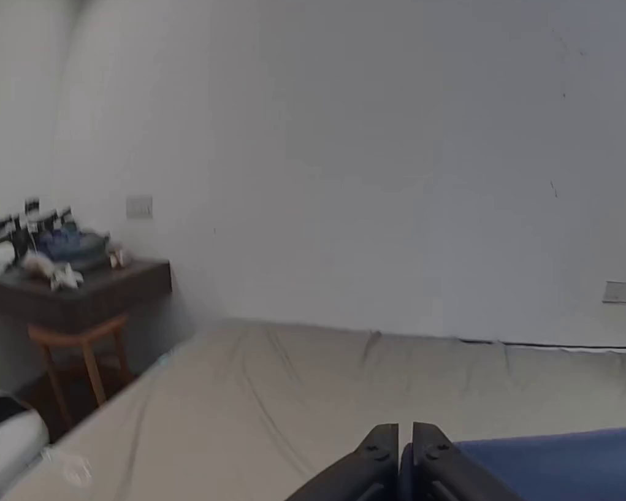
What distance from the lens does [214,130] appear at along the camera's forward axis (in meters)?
1.426

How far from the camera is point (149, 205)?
5.145 feet

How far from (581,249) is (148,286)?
181.7 cm

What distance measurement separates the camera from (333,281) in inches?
54.30

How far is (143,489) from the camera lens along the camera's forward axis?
56.2cm

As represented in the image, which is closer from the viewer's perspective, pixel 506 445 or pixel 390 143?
pixel 506 445

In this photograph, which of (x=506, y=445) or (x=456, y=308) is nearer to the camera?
(x=506, y=445)

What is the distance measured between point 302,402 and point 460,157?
998mm

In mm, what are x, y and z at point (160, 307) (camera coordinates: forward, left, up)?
(1638, 762, -261)

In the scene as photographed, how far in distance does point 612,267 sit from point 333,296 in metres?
1.183

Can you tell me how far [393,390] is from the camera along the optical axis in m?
0.936

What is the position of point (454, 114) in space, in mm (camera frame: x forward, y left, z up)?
(1167, -501, 520)

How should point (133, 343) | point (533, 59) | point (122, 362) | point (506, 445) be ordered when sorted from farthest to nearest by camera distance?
point (133, 343)
point (122, 362)
point (533, 59)
point (506, 445)

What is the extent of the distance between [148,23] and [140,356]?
169.9 centimetres

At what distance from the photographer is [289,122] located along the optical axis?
1.336 m

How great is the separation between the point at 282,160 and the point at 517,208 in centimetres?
92.9

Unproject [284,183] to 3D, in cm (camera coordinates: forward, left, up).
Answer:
(137.5, 11.9, 26.2)

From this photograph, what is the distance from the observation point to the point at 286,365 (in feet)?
3.650

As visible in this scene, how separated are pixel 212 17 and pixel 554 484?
71.56 inches

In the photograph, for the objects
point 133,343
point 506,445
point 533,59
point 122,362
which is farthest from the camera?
point 133,343

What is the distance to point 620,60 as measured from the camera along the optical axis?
92.4 centimetres

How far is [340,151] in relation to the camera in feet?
4.263

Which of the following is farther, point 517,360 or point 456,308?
point 456,308
